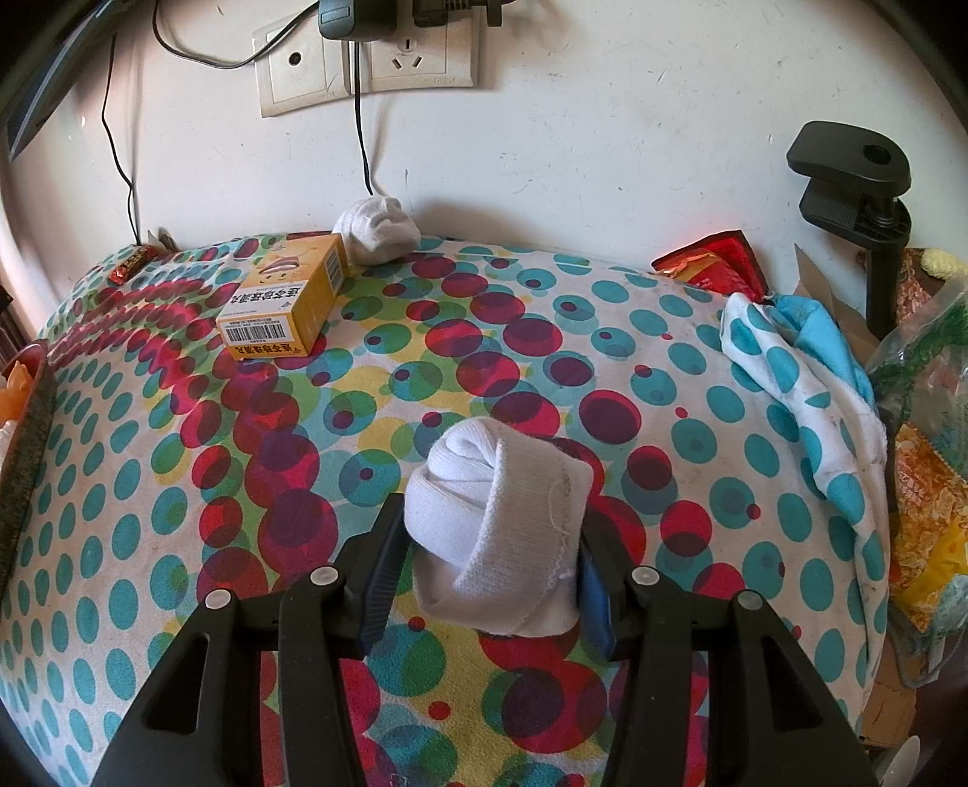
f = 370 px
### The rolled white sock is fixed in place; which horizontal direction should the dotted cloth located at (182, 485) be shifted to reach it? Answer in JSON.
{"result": "right"}

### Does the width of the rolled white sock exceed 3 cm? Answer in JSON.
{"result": true}

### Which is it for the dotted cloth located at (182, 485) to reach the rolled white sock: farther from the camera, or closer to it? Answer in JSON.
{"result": "closer"}

